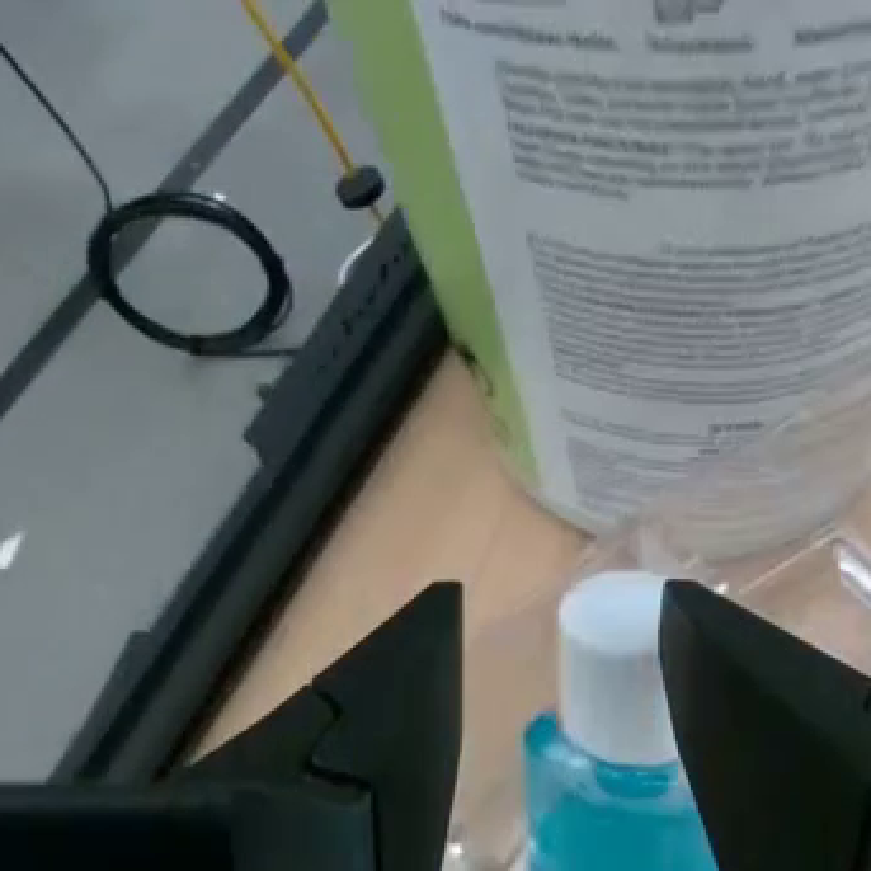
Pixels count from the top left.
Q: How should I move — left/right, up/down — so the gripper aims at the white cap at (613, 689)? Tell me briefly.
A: About 0.9 cm right and 1.5 cm down.
